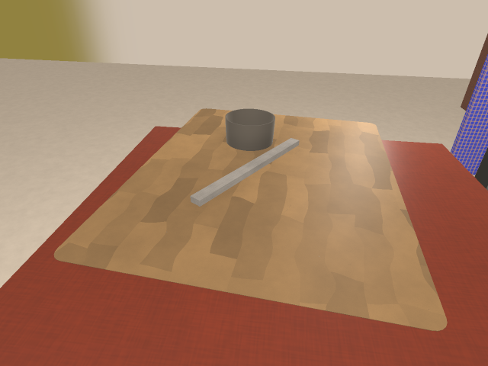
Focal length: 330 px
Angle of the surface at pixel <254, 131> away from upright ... 1°
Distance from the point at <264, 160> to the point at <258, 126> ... 3 in
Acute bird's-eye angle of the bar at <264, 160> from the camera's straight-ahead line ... 38°
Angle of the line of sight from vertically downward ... 59°
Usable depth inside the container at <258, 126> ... 2 in
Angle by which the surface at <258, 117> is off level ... 88°
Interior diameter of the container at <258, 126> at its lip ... 4 in
